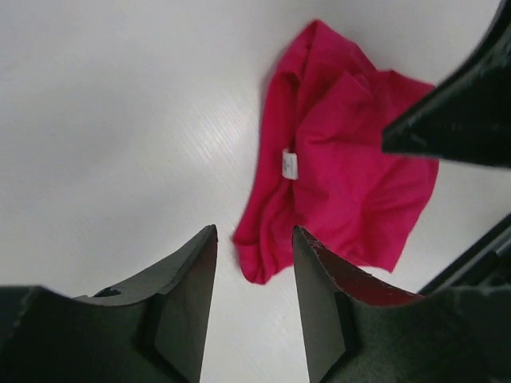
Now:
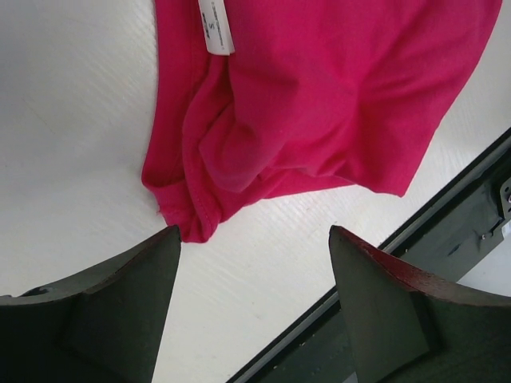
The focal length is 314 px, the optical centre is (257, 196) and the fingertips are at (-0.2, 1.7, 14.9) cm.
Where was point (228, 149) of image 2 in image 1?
[288, 226]
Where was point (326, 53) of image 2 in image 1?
[343, 182]
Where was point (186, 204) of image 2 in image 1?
[256, 259]
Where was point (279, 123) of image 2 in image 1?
[318, 214]
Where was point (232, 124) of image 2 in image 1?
[291, 213]
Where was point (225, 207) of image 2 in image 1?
[279, 264]
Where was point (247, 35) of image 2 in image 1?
[305, 171]
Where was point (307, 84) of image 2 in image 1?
[333, 197]
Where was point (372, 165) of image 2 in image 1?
[371, 249]
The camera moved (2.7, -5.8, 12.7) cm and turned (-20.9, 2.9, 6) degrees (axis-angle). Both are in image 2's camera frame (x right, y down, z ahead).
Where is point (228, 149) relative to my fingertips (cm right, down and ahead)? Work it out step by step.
In image 1: (288, 226)
Lens distortion: small
With the camera's turn undone = (288, 226) rotated by (20.9, -2.9, -6) degrees = (270, 107)
Parallax in x = 270 − 228 = 42 px
Pixels from centre = 270 − 257 = 13 px
Depth = (focal length × move right − pixels from centre × move ahead) ÷ parallax = (314 × 2.7 − 13 × 12.7) ÷ 42 = (847.8 − 165.1) ÷ 42 = 682.7 ÷ 42 = 16.3 cm
Right of the camera = (x − centre x) × depth ÷ focal length = (228 − 257) × 16.3 ÷ 314 = -1.5 cm
Down from the camera = (y − centre y) × depth ÷ focal length = (149 − 196) × 16.3 ÷ 314 = -2.4 cm
Offset = (right, down, depth) − fingertips = (-1.5, -2.4, 16.3) − (-0.2, 1.7, 14.9) = (-1.3, -4.1, 1.4) cm
Is that point where the fingertips would close? no
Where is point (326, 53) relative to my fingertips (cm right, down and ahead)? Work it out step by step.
In image 1: (343, 182)
Lens distortion: small
With the camera's turn undone = (343, 182) rotated by (20.9, -2.9, -6) degrees = (325, 52)
Parallax in x = 325 − 326 = -1 px, too small to triangulate
Estimated depth ≈ 15.9 cm
Right of the camera = (x − centre x) × depth ÷ focal length = (326 − 257) × 15.9 ÷ 314 = 3.5 cm
Down from the camera = (y − centre y) × depth ÷ focal length = (53 − 196) × 15.9 ÷ 314 = -7.2 cm
Offset = (right, down, depth) − fingertips = (3.5, -7.2, 15.9) − (-0.2, 1.7, 14.9) = (3.7, -8.9, 1.0) cm
Is that point where the fingertips would close? no
